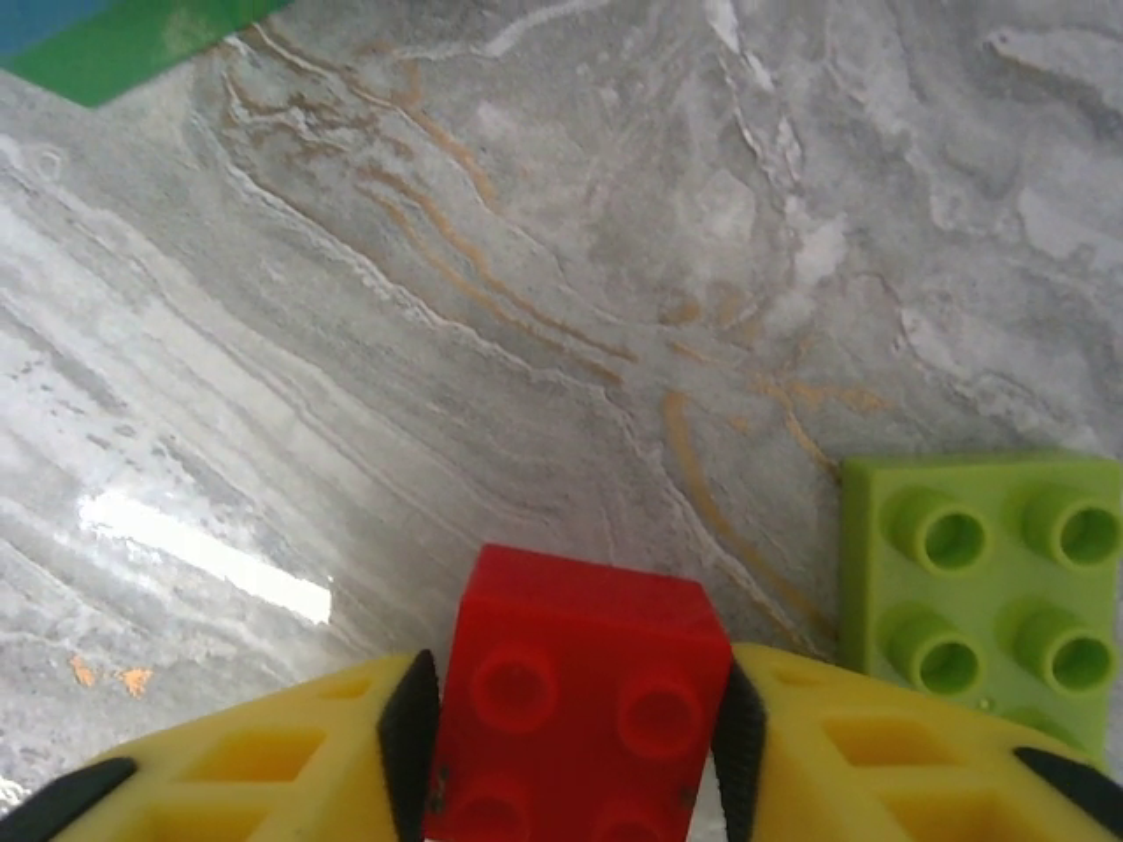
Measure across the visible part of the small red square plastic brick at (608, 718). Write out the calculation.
True size ≈ 3.1 cm
Edge pixels: (446, 689), (709, 736)
Apparent size = √((709 − 446)² + (736 − 689)²) = 267 px
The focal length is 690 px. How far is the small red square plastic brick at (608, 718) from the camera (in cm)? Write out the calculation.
Distance from the camera = focal length × true size / apparent size = 690 × 3.1 / 267 = 8.0 cm
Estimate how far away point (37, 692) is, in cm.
9.9
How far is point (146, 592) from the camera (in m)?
0.10
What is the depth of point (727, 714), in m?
0.08
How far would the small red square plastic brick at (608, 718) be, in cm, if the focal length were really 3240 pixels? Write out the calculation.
Distance from the camera = focal length × true size / apparent size = 3240 × 3.1 / 267 = 37.6 cm
